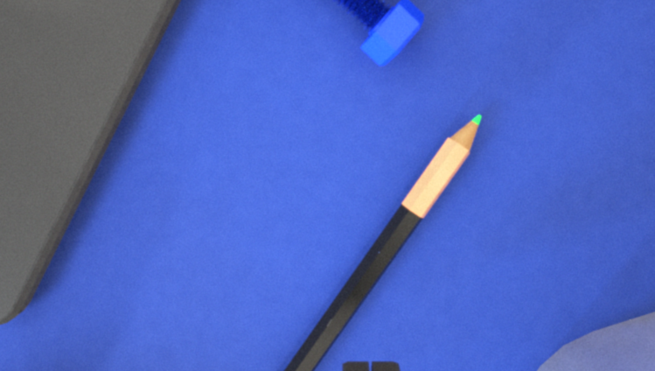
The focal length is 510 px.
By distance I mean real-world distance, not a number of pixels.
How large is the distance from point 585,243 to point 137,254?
14.0cm

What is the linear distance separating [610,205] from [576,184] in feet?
0.04

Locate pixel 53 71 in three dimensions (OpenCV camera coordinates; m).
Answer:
(-0.073, -0.030, 0.135)

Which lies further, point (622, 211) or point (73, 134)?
point (622, 211)

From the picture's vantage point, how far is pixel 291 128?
150 millimetres

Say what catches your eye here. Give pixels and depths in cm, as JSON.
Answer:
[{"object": "pencil", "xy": [375, 262], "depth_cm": 15.1}, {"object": "phone", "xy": [38, 118], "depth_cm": 13.7}]

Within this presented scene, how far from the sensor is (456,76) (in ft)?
0.49

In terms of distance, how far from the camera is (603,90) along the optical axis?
15.3 centimetres

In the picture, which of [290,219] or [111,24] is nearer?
[111,24]

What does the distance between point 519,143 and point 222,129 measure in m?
0.09

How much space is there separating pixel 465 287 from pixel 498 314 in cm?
1.5

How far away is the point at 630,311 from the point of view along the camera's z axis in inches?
6.58

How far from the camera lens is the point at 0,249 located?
14.3 centimetres

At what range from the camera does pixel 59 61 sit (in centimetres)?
13.5

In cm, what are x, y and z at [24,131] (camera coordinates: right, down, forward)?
(-8.2, -1.5, 13.8)

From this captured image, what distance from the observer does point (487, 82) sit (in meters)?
0.15

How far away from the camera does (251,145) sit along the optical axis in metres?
0.15

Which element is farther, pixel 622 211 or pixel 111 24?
pixel 622 211
